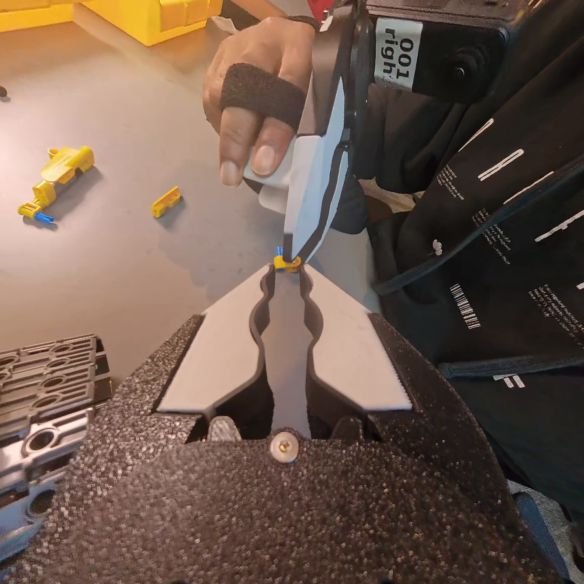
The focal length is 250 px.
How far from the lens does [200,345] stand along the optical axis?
81 mm

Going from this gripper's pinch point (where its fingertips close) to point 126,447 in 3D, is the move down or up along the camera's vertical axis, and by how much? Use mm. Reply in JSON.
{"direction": "down", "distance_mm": 50}

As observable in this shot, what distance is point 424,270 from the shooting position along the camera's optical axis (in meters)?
0.229

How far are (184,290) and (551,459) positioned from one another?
0.926 feet

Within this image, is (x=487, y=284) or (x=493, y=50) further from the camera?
(x=487, y=284)

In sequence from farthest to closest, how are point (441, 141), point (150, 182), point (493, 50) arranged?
point (441, 141), point (150, 182), point (493, 50)

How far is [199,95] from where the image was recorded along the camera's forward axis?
0.318 m

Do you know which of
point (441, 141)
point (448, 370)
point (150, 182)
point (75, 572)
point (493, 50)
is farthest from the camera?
point (441, 141)

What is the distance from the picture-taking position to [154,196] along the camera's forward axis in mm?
214

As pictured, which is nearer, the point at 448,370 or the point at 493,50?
the point at 493,50

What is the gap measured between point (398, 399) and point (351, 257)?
0.251 m

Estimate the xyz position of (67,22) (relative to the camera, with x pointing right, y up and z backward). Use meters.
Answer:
(-0.247, 0.296, -0.269)

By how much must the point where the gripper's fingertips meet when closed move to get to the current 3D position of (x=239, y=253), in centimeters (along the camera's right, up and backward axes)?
(-4.9, 2.1, -7.4)

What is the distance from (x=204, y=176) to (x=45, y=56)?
7.01 inches

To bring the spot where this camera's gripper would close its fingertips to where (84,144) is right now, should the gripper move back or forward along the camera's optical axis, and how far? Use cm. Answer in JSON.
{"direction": "forward", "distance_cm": 5.4}

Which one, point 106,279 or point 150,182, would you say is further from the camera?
point 150,182

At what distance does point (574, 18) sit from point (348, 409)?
352mm

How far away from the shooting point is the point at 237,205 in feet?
0.837

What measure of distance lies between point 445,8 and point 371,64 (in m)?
0.048

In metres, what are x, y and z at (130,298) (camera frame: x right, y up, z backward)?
(-0.110, -0.005, -0.166)

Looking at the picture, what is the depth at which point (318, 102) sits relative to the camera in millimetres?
122

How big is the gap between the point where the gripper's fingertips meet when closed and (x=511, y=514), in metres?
0.127

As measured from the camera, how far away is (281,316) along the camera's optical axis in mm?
215

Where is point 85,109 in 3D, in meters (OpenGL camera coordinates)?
(-0.189, 0.167, -0.225)

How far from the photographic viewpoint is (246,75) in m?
0.128

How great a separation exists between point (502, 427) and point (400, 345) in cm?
17.4

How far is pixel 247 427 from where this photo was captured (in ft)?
0.525
